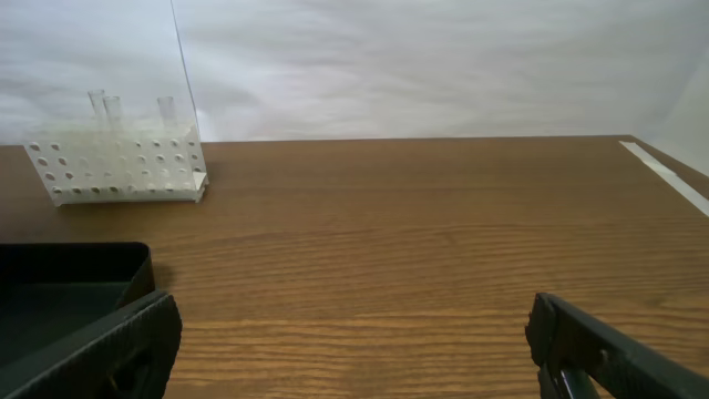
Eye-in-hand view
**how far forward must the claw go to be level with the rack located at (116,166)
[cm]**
approximately 32.7cm

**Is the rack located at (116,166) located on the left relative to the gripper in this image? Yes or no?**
yes

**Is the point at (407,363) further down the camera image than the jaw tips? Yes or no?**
yes

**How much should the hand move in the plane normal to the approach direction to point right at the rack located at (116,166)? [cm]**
left by 29.2cm, down by 9.5cm

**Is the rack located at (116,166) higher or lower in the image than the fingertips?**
higher

